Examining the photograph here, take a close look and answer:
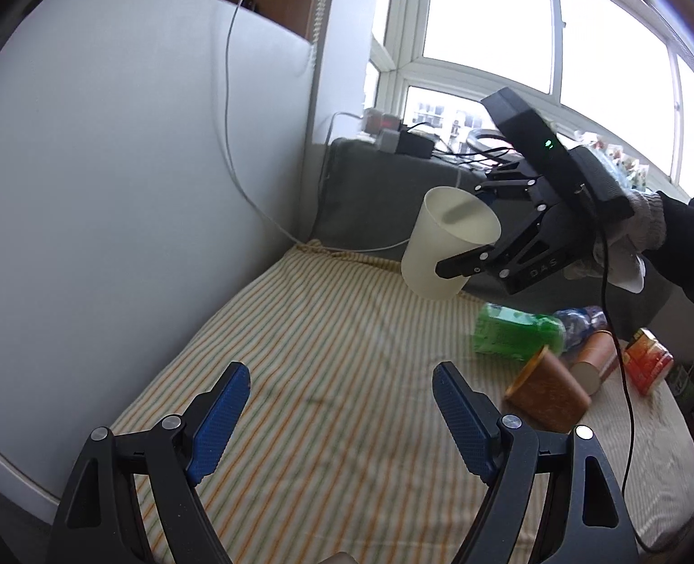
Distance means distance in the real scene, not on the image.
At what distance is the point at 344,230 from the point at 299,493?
1.415ft

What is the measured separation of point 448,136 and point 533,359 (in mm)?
1125

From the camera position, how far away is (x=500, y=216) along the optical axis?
0.407 meters

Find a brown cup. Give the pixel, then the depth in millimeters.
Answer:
[548,395], 197 millimeters

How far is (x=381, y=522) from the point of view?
0.137 m

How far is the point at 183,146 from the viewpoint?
229 mm

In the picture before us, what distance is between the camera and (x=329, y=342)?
0.300 meters

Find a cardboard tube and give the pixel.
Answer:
(594, 365)

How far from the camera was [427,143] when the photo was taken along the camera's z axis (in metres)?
0.429

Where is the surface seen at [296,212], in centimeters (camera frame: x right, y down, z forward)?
(-9.8, -13.6, 52.5)

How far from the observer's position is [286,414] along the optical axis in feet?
0.694

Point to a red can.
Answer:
[650, 361]

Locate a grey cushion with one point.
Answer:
(374,198)

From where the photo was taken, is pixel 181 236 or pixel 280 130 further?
pixel 280 130

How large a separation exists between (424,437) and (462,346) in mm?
146

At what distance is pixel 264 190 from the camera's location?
1.334ft

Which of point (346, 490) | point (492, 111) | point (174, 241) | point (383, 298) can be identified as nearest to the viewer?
point (492, 111)

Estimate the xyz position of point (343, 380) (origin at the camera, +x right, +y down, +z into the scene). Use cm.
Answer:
(-0.3, 9.4, 25.4)

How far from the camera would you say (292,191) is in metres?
0.490

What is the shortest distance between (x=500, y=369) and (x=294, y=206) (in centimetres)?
44.1

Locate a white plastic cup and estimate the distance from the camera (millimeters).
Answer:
[447,243], 212 millimeters

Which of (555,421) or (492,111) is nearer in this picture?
(492,111)

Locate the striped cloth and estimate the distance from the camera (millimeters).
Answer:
[329, 375], 257 millimeters
